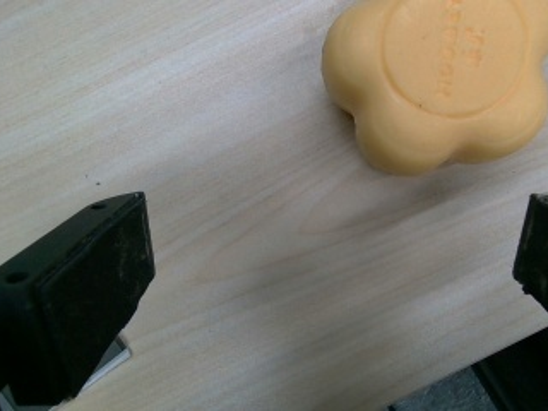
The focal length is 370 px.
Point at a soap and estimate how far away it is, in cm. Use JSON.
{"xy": [432, 62], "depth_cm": 9.6}
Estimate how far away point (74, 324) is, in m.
0.064
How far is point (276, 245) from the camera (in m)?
0.131
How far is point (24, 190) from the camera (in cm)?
13.4
